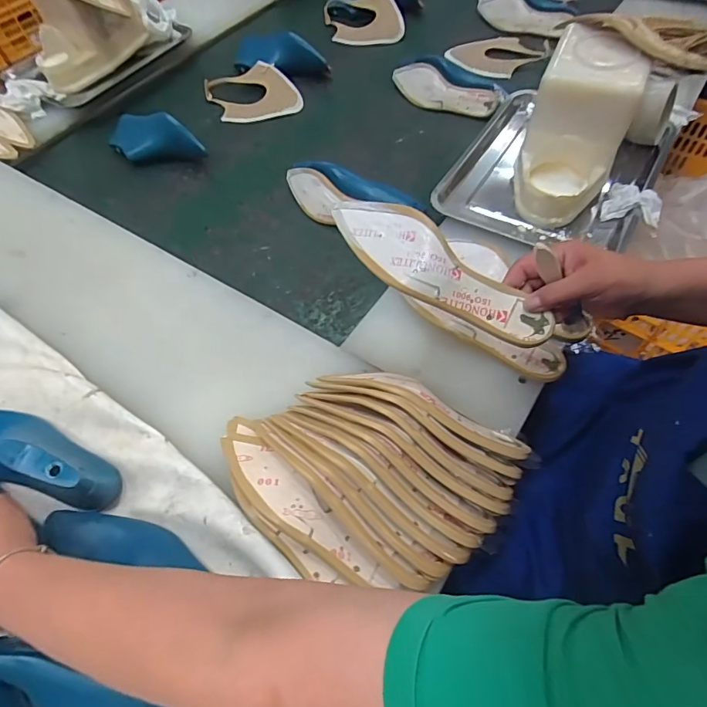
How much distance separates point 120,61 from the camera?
1.08 metres

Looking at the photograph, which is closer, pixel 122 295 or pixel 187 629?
pixel 187 629

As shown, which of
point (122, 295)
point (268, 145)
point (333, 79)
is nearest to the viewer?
point (122, 295)

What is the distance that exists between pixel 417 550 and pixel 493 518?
8.1cm

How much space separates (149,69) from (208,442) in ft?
3.54

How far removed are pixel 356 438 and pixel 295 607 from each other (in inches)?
8.89

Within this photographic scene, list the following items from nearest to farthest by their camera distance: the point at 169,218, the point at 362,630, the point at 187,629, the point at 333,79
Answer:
the point at 362,630 → the point at 187,629 → the point at 169,218 → the point at 333,79

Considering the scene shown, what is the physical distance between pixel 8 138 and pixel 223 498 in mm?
962

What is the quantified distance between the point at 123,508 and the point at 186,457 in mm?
87

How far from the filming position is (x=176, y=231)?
0.80 meters

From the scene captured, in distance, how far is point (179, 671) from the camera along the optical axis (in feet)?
0.76

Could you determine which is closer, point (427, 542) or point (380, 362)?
point (427, 542)

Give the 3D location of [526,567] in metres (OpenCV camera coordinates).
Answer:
(0.195, 0.242, 0.499)

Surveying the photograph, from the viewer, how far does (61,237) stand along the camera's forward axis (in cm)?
74.2

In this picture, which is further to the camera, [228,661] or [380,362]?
[380,362]

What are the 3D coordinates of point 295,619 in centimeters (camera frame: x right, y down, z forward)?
(-3.0, 13.8, 22.9)

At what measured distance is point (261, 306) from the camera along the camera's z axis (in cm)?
63.9

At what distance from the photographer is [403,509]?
43.3cm

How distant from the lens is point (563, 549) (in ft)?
1.66

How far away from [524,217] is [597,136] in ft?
0.46

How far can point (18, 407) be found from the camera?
56.2cm

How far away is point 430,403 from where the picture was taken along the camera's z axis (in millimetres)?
478

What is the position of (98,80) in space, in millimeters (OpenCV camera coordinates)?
(-600, -641, 1037)
